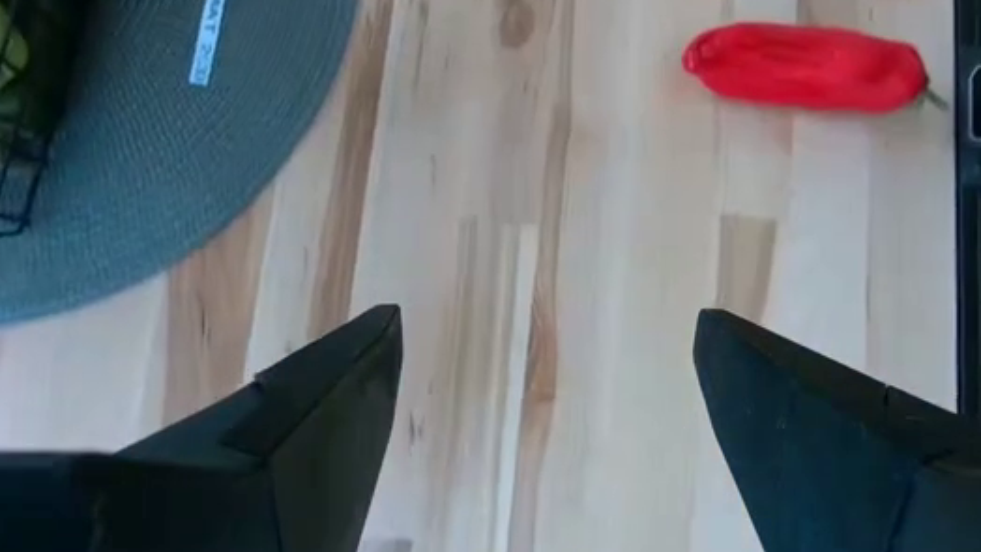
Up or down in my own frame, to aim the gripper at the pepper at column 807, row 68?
up
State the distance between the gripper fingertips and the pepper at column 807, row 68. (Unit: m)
approx. 0.25 metres
